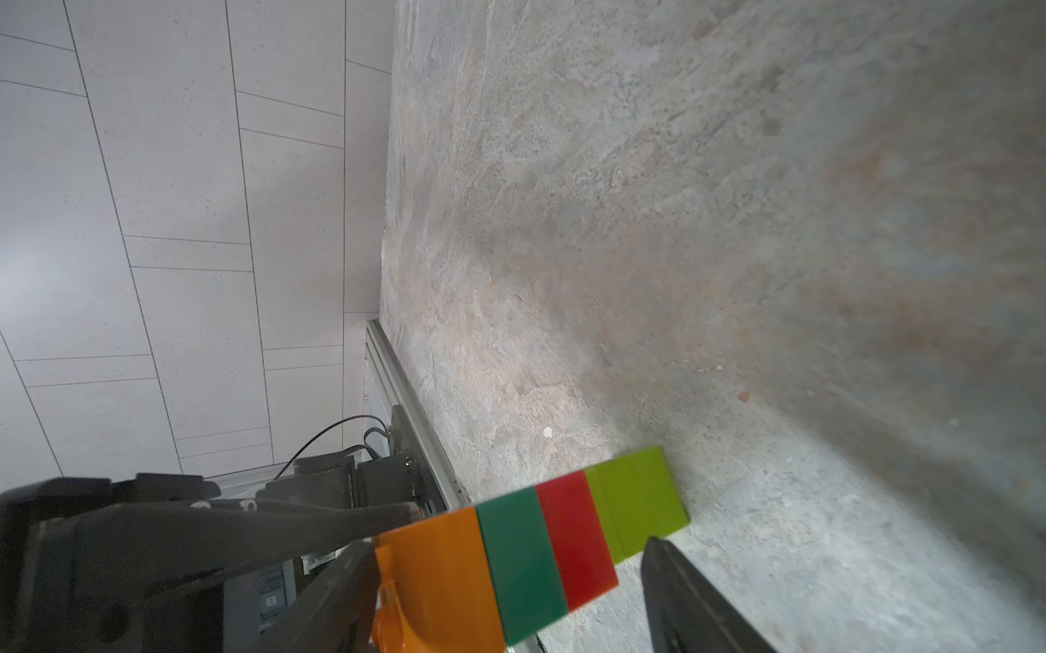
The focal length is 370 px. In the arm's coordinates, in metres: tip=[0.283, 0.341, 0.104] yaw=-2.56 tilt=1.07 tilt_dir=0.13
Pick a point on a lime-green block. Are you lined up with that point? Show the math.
Lime-green block: pixel (640, 509)
Going straight down, the gripper lands at: (710, 477)
Offset right in the picture ~ -0.010 m
Offset up in the picture ~ -0.009 m
Picture right, in the arm's axes = (cos(yaw), sin(yaw)) = (cos(-2.56), sin(-2.56)) = (-0.836, -0.549)
Picture up, in the arm's axes = (-sin(yaw), cos(yaw)) = (0.549, -0.836)
Move = offset right * picture right + offset up * picture up = -0.010 * (-0.836, -0.549) + (-0.009) * (0.549, -0.836) = (0.003, 0.013) m
Target = tip + move = (0.283, 0.341) + (0.003, 0.013) = (0.286, 0.354) m
Length of the move = sqrt(0.003**2 + 0.013**2) = 0.013 m
Lined up (within 0.02 m)? 0.013 < 0.02, so yes
